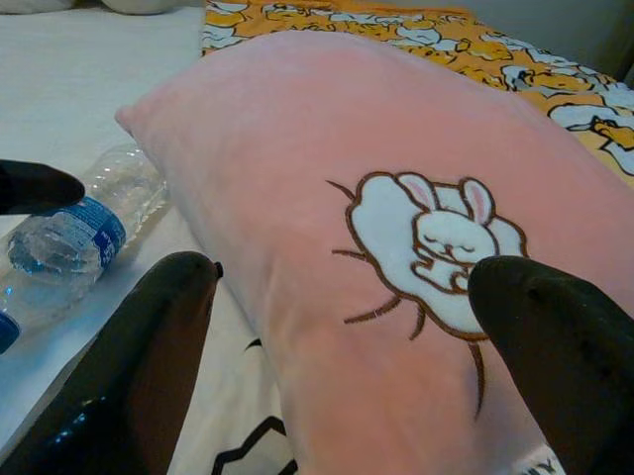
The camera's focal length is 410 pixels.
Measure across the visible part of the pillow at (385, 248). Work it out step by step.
Physical size ≈ 20.6 cm
Endpoints: (250, 319), (580, 146)
Size in pixels = √((580 − 250)² + (319 − 146)²) = 373 px
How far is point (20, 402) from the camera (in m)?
0.24
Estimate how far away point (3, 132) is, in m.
0.49
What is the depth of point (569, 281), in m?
0.08
